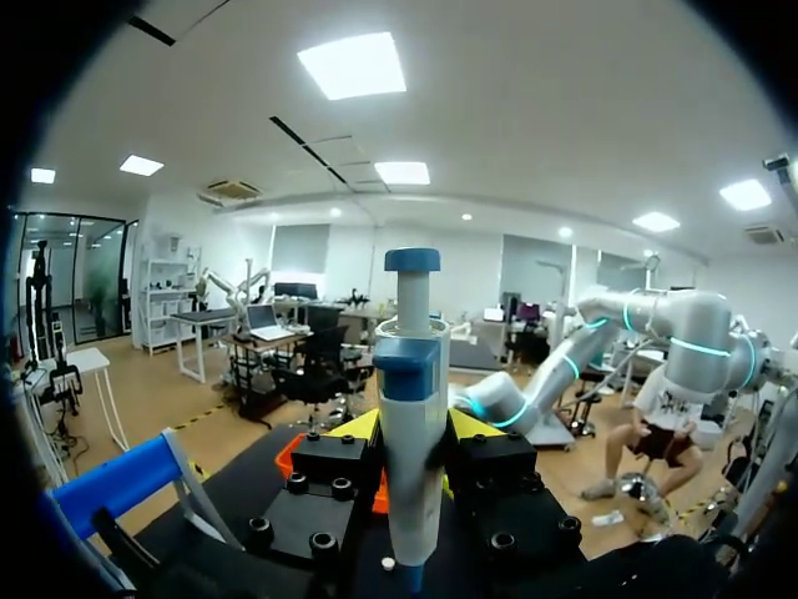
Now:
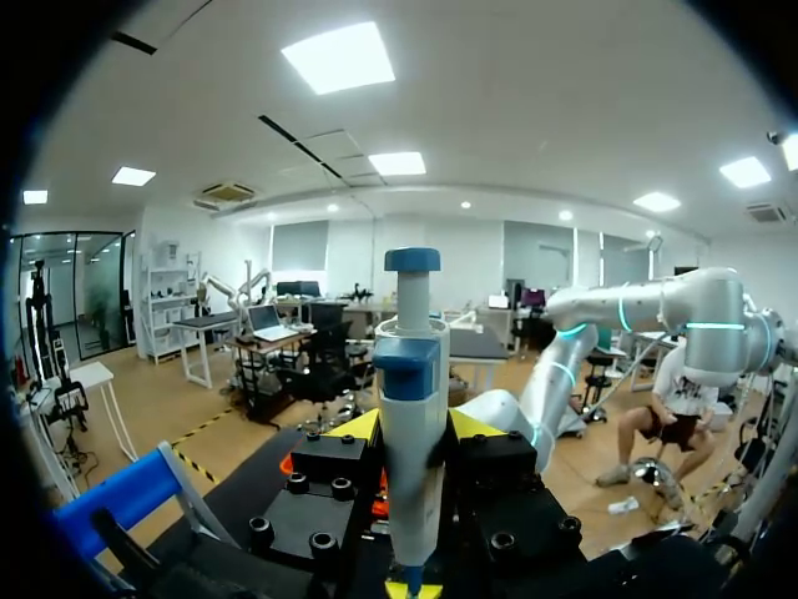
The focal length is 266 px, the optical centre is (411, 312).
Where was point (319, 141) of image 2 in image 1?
[327, 146]
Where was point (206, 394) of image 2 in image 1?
[198, 389]
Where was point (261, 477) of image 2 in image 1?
[254, 473]
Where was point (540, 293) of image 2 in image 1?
[535, 308]
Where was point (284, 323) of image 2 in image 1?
[281, 324]
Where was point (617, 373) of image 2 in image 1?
[608, 390]
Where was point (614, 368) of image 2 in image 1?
[604, 385]
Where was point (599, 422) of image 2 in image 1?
[587, 437]
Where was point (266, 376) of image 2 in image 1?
[260, 374]
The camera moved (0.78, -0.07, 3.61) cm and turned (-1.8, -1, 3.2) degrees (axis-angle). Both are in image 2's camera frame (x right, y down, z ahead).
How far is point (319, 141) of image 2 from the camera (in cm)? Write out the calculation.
Same point in image 1: (327, 146)
Lens distortion: too large to triangulate
Depth by eye ~ 214.3 cm
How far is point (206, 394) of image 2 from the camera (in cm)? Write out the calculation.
Same point in image 1: (198, 389)
Lens distortion: too large to triangulate
Depth by eye ~ 217.5 cm
